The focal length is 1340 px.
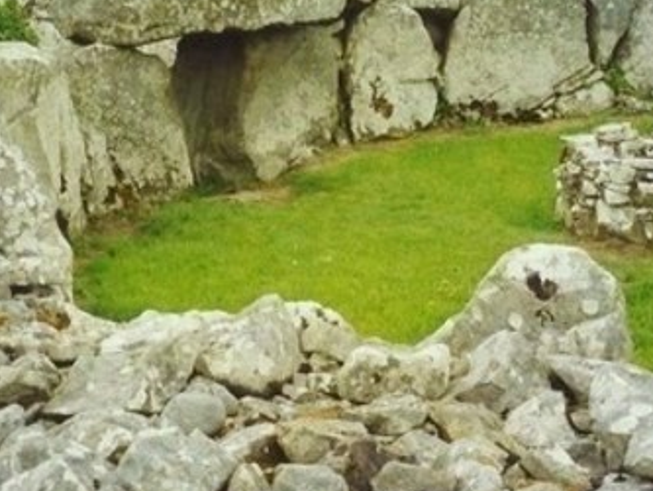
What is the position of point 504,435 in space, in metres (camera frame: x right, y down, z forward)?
(0.66, 0.70, 5.01)

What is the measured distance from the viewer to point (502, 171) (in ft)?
57.6

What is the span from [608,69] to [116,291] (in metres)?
11.2

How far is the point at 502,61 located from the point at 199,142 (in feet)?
17.8

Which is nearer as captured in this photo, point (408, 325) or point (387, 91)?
point (408, 325)

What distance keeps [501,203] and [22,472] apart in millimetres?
11646

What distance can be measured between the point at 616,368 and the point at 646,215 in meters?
8.86

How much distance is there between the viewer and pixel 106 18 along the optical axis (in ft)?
51.6

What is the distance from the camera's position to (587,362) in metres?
5.51

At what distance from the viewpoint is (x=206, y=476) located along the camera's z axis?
4572 mm

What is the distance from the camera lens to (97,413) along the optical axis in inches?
203

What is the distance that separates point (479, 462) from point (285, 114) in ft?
44.6

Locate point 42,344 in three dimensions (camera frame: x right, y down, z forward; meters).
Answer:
(-1.30, 0.45, 6.15)

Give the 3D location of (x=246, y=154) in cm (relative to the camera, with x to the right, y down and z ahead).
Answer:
(-105, -119, 1738)

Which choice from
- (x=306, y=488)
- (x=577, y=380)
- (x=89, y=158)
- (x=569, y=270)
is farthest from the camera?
(x=89, y=158)

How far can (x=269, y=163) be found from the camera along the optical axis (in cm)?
1755

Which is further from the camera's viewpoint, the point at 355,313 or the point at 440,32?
the point at 440,32

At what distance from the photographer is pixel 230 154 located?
17463 mm

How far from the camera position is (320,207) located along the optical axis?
1595cm

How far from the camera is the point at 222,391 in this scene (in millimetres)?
5481

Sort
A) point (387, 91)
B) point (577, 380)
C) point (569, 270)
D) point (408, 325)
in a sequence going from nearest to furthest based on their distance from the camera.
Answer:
point (577, 380) < point (569, 270) < point (408, 325) < point (387, 91)

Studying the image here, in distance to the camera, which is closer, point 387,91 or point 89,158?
point 89,158

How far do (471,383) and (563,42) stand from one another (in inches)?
628
